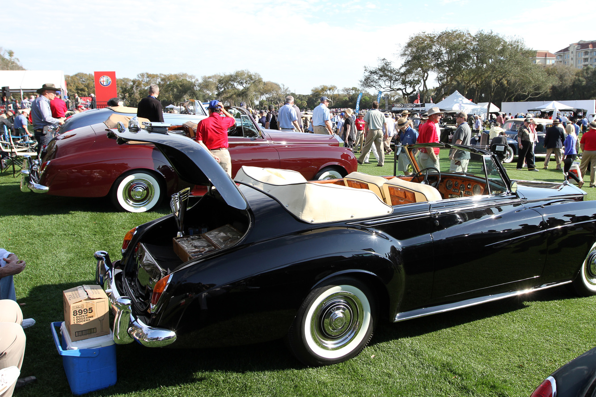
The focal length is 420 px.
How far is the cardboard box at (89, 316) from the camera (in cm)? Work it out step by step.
Endpoints: (85, 285), (85, 339)
Actual size ≈ 32.6 cm
Size in the image = 339 - 285 = 54 px
Distance from the camera = focal length * actual size / size in the image = 420 * 32.6 / 54 = 253.6 cm
